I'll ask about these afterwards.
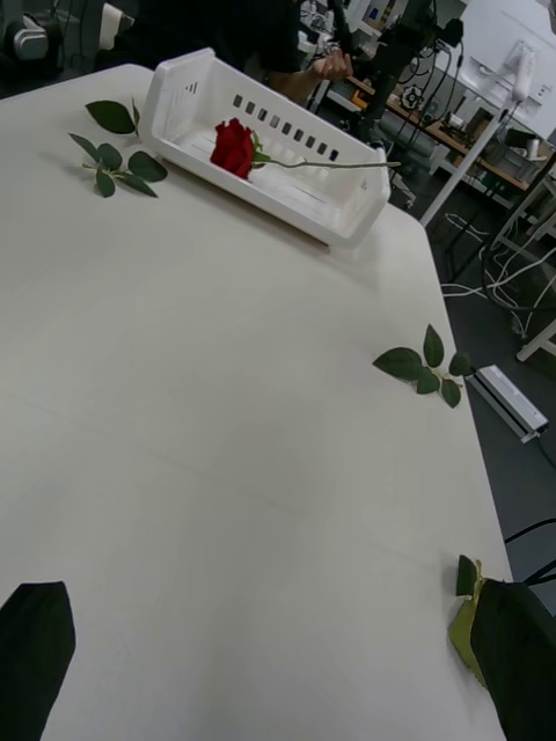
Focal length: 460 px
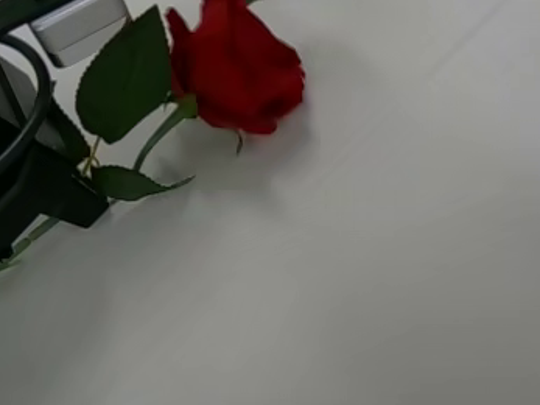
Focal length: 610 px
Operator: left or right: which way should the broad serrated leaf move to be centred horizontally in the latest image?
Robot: right
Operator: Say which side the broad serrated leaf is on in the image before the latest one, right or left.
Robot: left
